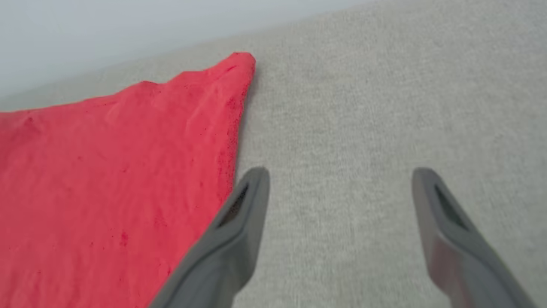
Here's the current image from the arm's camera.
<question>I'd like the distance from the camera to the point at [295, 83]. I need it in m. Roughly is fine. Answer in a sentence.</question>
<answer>In camera coordinates, the point at [295, 83] has a depth of 0.29 m.</answer>
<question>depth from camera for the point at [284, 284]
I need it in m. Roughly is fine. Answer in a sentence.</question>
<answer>The distance from the camera to the point at [284, 284] comes out to 0.19 m.</answer>
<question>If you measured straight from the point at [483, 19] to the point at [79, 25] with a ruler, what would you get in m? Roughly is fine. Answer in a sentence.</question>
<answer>The actual distance between the point at [483, 19] and the point at [79, 25] is close to 0.53 m.</answer>
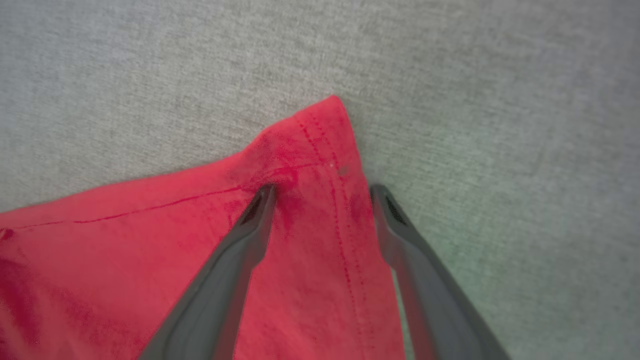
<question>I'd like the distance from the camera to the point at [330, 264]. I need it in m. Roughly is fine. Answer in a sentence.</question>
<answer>In camera coordinates, the point at [330, 264] has a depth of 0.10 m.</answer>
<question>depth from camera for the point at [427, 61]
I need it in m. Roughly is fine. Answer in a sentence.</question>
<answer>The distance from the camera to the point at [427, 61] comes out to 0.08 m.</answer>
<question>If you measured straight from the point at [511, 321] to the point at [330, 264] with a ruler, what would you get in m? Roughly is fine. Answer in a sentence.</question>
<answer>The actual distance between the point at [511, 321] and the point at [330, 264] is close to 0.08 m.</answer>
